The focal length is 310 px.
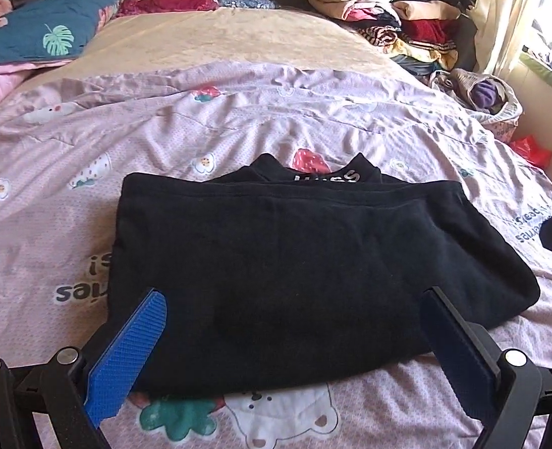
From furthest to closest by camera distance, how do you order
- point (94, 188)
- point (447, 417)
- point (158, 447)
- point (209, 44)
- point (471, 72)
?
point (471, 72) > point (209, 44) > point (94, 188) > point (447, 417) > point (158, 447)

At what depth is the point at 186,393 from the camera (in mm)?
190

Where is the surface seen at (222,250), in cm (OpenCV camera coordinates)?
(-4.6, 2.2, 26.1)

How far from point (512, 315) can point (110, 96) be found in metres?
0.65

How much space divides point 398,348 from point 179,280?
7.34 inches

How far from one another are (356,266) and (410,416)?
0.469ft

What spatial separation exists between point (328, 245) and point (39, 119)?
19.14 inches

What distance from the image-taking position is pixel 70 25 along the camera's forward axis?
62.3 cm

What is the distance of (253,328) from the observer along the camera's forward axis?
220mm

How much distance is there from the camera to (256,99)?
1.725 feet

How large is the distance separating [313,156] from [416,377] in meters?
0.32

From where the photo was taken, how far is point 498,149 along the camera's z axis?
0.56 m

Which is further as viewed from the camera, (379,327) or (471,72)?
(471,72)

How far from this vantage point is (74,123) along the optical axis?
0.40m

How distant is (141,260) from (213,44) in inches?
31.82

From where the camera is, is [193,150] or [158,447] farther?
[193,150]

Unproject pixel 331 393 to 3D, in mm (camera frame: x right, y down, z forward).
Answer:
(41, 130, 211)

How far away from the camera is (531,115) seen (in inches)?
50.67

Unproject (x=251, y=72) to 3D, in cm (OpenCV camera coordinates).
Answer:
(-5.1, -29.5, 55.5)

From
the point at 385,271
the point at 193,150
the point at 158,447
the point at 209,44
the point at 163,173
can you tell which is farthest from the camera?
the point at 209,44

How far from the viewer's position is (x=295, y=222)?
300 millimetres

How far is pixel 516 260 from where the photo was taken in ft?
0.91
